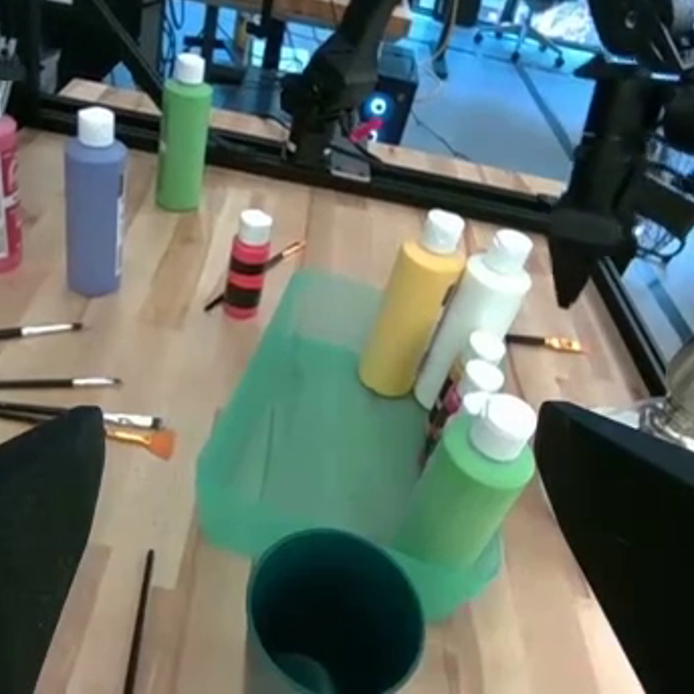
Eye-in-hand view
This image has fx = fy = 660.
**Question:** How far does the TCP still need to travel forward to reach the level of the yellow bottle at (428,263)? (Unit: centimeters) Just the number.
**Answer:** 36.3

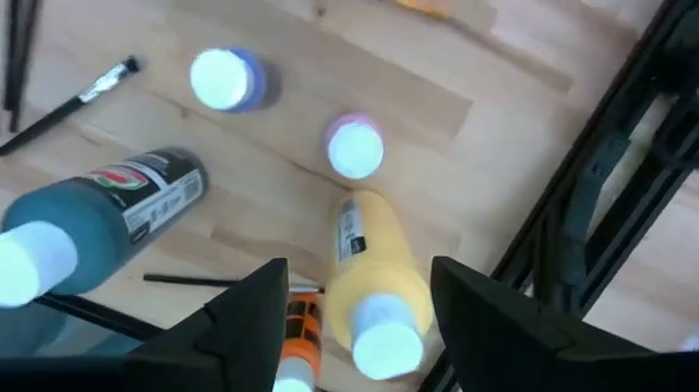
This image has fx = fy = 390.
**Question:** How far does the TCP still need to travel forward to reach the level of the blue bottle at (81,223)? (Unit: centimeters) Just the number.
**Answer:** 5.2

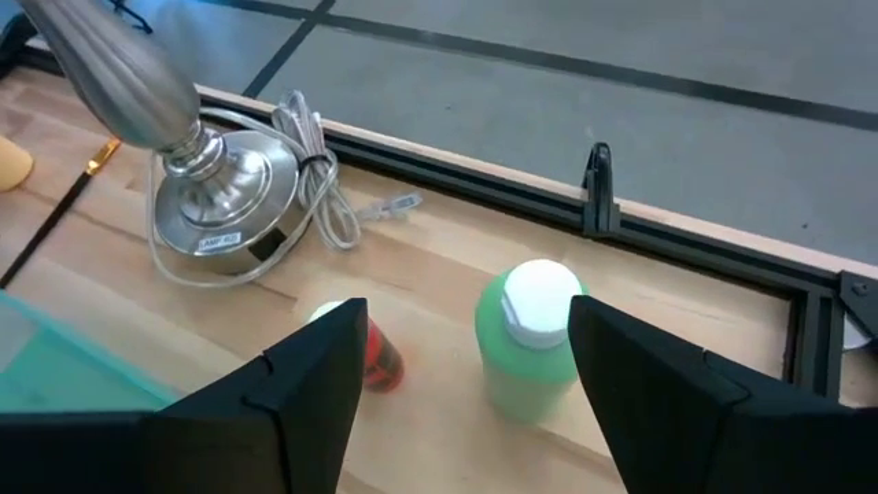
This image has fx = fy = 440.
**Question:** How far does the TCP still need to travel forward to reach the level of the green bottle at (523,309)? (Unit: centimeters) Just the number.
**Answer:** 4.0

